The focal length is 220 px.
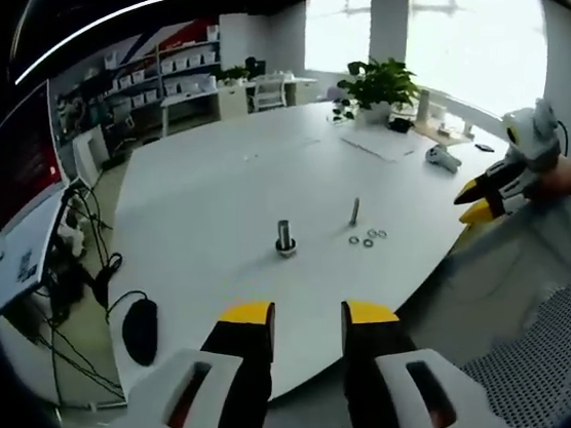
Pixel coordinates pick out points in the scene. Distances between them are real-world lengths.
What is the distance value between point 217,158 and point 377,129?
0.718 metres

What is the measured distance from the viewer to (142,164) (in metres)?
0.757

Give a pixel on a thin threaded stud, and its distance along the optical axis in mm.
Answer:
[354, 209], 399 mm

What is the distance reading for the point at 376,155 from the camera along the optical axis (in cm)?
67.5

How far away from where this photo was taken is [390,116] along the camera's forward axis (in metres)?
0.964

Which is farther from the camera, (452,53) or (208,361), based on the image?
(452,53)

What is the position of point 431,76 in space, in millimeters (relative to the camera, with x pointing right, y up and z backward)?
(1671, 1602, -1712)

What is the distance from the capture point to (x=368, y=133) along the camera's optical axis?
844mm

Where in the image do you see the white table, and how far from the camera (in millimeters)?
[210, 193], 545 millimeters

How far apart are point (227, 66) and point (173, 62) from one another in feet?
4.886

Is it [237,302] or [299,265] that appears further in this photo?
[299,265]

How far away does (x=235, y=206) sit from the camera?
49.5 cm

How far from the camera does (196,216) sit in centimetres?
47.7

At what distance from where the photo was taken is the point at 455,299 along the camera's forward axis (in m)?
0.254

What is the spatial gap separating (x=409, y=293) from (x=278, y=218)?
0.293 meters

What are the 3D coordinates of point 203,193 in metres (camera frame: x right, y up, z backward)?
(-0.217, 0.053, -0.547)

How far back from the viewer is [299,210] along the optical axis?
1.537 ft

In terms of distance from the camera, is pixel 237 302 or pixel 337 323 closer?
pixel 337 323

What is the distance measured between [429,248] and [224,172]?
0.571m
